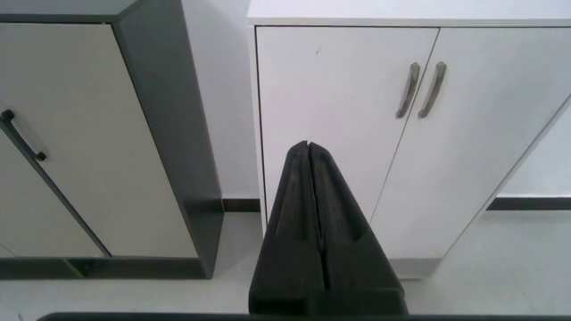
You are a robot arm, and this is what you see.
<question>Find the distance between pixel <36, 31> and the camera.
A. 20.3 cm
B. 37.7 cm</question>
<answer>B.</answer>
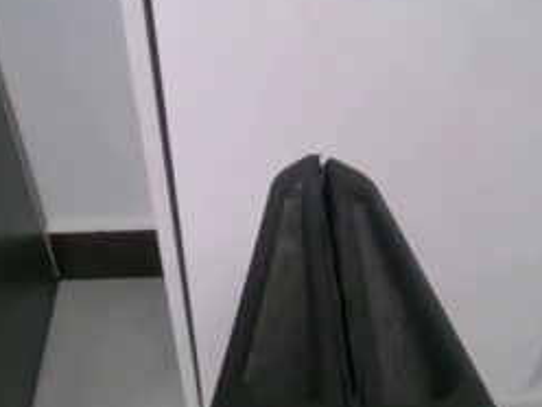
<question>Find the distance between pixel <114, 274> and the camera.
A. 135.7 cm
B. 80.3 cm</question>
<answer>B.</answer>
